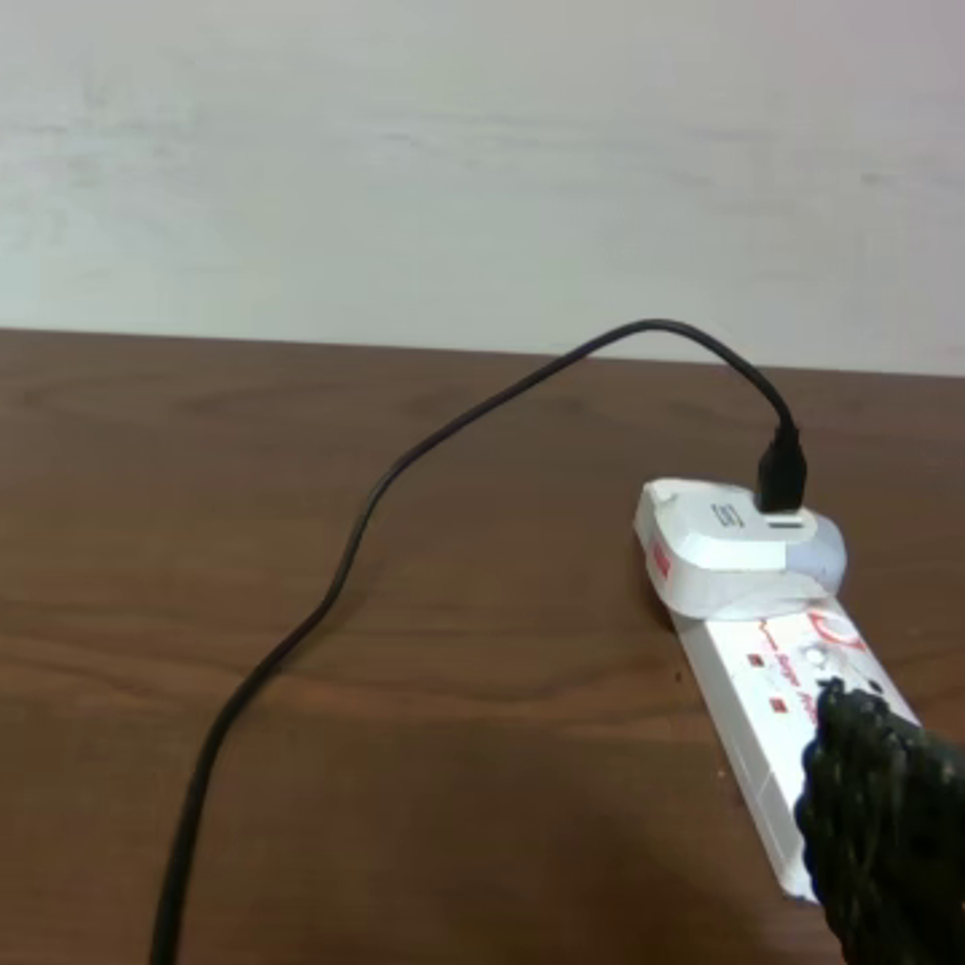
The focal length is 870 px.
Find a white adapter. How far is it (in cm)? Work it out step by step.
Pixel: (746, 566)
Edges: (705, 701), (861, 636)
Size in the image = sqrt((861 - 705)^2 + (701 - 636)^2) = 169 px
Actual size: about 6.4 cm
Distance = focal length * actual size / size in the image = 870 * 6.4 / 169 = 32.9 cm
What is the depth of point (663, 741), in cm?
31.2
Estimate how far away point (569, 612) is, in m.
0.368
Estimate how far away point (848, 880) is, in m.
0.083
